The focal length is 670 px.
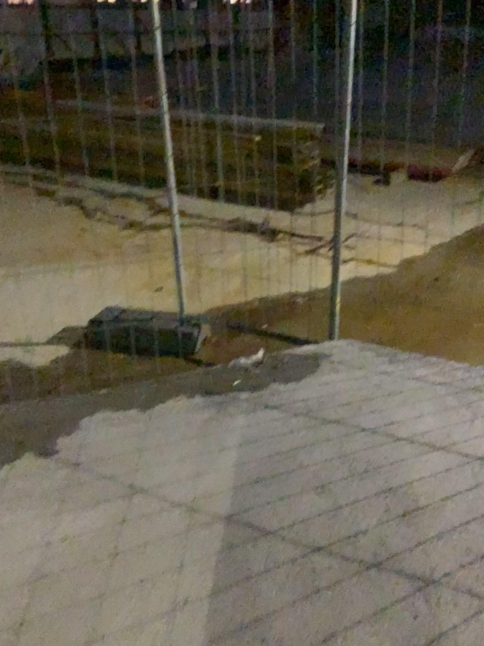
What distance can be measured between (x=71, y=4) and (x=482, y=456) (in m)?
2.15

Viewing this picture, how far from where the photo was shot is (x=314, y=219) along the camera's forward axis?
311 centimetres

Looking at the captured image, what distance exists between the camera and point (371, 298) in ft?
14.1

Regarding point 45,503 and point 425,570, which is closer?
point 425,570

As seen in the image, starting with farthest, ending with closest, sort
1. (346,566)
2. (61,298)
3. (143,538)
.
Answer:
(61,298)
(143,538)
(346,566)

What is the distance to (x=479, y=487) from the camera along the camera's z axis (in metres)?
2.10

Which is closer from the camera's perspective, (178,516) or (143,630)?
(143,630)

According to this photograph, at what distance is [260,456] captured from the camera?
2387 mm

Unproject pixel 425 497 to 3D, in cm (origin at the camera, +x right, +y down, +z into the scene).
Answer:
(58, 55, 209)

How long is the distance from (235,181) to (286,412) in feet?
3.90

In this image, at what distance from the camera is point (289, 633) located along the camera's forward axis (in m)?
1.66

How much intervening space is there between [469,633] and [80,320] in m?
3.07

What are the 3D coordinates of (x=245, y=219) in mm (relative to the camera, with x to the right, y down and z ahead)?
(15, -492, 3195)

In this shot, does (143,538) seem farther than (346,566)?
Yes

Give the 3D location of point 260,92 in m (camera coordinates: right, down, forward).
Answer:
(0.08, -1.02, 2.99)

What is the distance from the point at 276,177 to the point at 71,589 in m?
1.94

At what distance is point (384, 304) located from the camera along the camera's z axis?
421cm

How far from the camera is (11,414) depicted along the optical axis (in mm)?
2818

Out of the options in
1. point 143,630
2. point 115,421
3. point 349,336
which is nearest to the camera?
point 143,630

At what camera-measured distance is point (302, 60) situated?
278 centimetres

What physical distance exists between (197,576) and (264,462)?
0.55 metres

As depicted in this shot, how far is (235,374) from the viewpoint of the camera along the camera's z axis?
2.97 m

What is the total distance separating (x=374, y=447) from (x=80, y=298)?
2.53 meters
